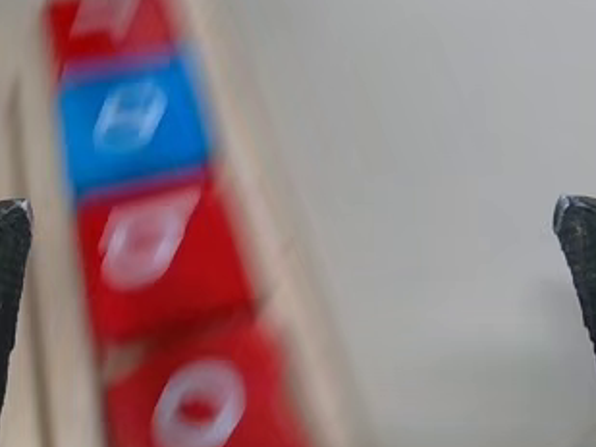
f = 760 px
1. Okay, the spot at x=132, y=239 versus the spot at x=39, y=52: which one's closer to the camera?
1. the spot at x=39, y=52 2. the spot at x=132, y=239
2. the spot at x=132, y=239
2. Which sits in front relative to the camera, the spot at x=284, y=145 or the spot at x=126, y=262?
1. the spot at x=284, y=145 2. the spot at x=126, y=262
2. the spot at x=126, y=262
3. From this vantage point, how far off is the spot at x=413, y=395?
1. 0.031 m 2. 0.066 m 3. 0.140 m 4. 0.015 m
3. 0.140 m
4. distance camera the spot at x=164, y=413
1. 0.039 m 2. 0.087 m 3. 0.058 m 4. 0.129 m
4. 0.129 m
